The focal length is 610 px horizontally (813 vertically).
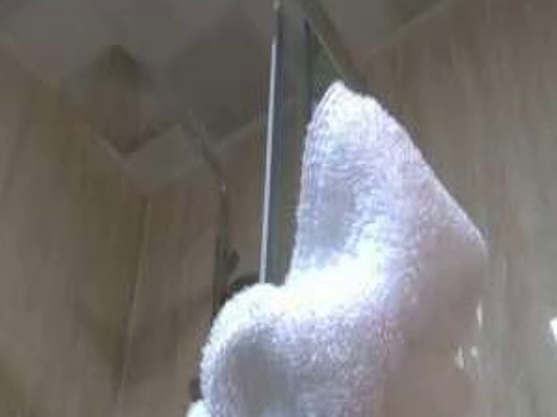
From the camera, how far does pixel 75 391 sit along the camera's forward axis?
148.7 centimetres

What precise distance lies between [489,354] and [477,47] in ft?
1.909

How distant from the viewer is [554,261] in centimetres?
108.6

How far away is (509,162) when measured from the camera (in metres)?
1.235

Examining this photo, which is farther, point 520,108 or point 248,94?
point 248,94

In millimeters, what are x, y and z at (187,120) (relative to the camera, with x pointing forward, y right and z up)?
(1466, -224, 159)

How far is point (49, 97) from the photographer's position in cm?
167.8

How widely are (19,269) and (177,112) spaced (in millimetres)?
492

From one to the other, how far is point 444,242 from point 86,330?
58.83 inches

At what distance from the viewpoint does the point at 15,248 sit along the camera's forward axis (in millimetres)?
1454

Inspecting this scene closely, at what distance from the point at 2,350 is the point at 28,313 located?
0.340ft

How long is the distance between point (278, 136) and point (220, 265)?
0.676m

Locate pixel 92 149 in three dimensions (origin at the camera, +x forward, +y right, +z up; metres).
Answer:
(1.748, -0.547, 0.127)

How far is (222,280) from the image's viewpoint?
1535mm

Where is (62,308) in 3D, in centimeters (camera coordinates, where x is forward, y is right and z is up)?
(151.8, -55.9, -19.3)

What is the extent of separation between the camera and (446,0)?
151.9cm

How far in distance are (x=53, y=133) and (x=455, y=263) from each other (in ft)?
5.280

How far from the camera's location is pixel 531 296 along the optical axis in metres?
1.081

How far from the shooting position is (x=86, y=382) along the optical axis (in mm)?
1522
